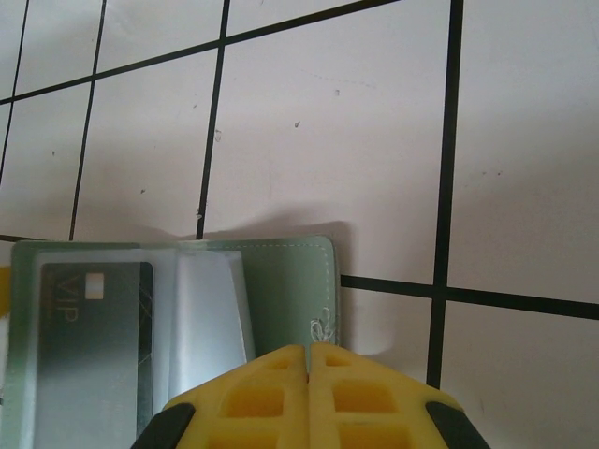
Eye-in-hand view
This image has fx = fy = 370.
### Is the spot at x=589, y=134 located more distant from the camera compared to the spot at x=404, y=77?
No

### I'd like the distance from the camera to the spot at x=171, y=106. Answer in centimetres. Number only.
17.9

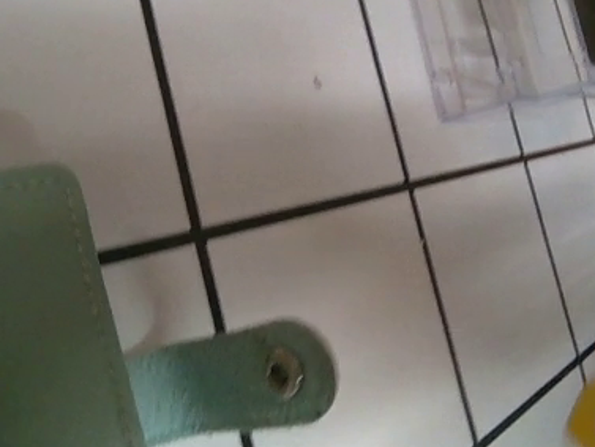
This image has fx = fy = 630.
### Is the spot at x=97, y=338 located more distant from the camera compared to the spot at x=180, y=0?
No

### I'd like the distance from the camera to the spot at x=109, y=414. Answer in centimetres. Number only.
12.1

